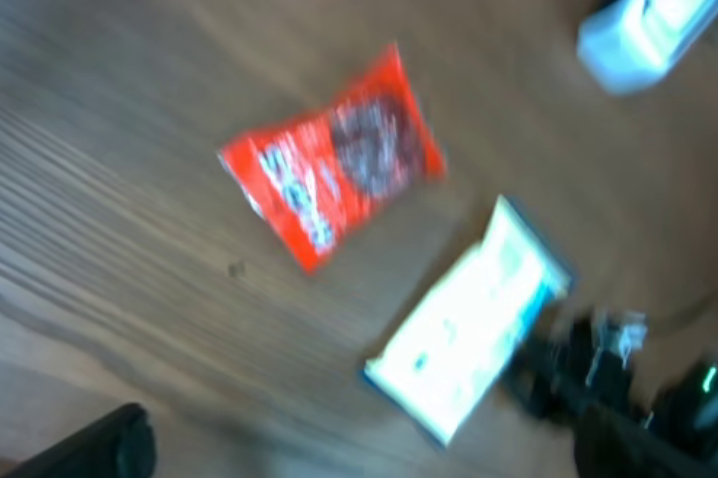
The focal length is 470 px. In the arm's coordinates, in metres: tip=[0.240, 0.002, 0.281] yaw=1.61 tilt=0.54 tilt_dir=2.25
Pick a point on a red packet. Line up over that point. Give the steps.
Red packet: pixel (324, 166)
Going straight down, the gripper lands at: (194, 251)
Offset right in the picture ≈ 0.095 m
Offset up in the picture ≈ 0.065 m
Picture right, in the arm's axes = (cos(yaw), sin(yaw)) = (cos(1.61), sin(1.61)) = (-0.039, 0.999)
Picture up, in the arm's axes = (-sin(yaw), cos(yaw)) = (-0.999, -0.039)
Move = offset right × picture right + offset up × picture up = 0.095 × (-0.039, 0.999) + 0.065 × (-0.999, -0.039) = (-0.069, 0.092) m
Target = tip + move = (0.240, 0.002) + (-0.069, 0.092) = (0.171, 0.094) m
Distance to move = √((-0.069)² + 0.092²) = 0.115 m
Lined up before moving (within 0.02 m)? 0.115 ≥ 0.02, so no
